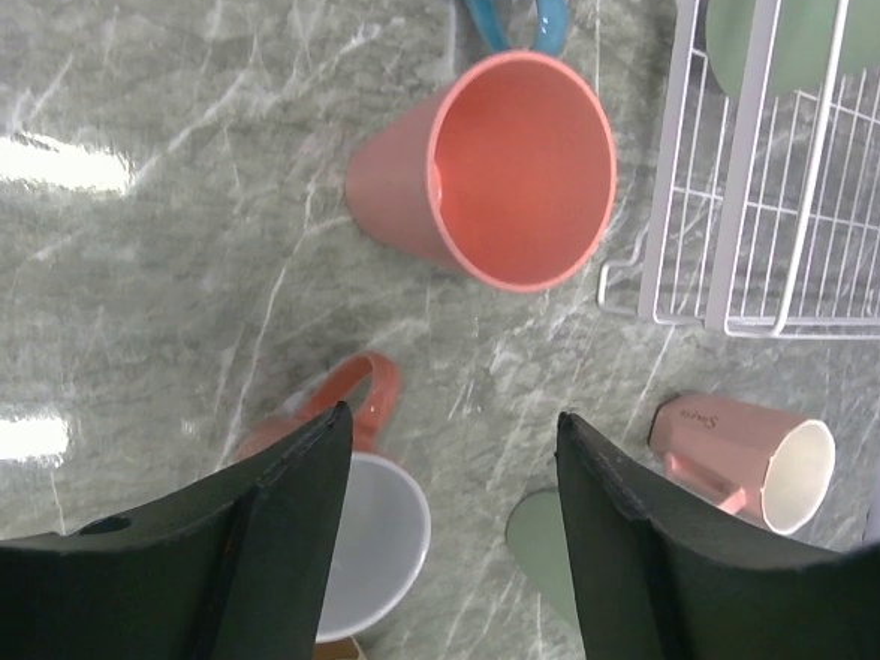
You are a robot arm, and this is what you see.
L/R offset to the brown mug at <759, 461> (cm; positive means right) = +18.9
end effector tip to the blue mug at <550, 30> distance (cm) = 19.8
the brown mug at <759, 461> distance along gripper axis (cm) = 10.8
